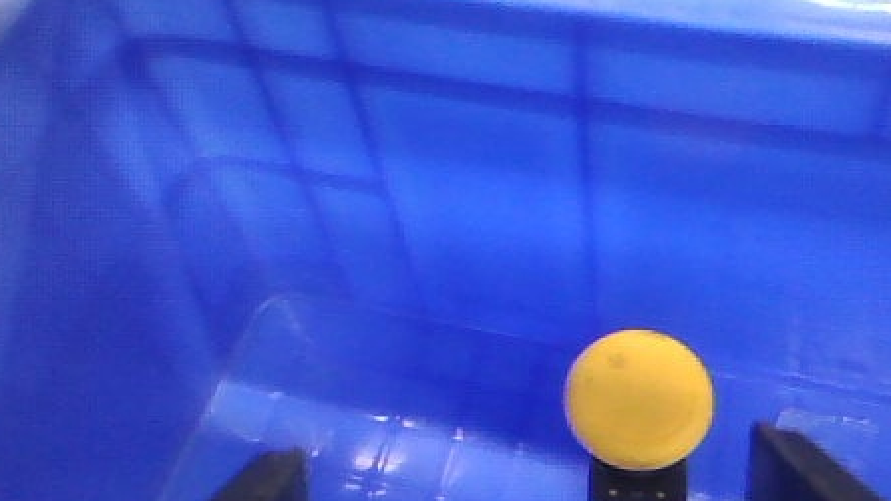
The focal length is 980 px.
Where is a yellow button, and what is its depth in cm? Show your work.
Pixel: (639, 388)
Edges: (565, 400), (712, 400)
Apparent size = 712 - 565 = 147 px
Real size ≈ 3.8 cm
Depth = focal length × real size / apparent size = 980 × 3.8 / 147 = 25.3 cm
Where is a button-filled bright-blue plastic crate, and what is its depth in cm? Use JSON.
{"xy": [231, 189], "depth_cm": 32.2}
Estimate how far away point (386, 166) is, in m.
0.288
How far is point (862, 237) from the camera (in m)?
0.258
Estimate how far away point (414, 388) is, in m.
0.346
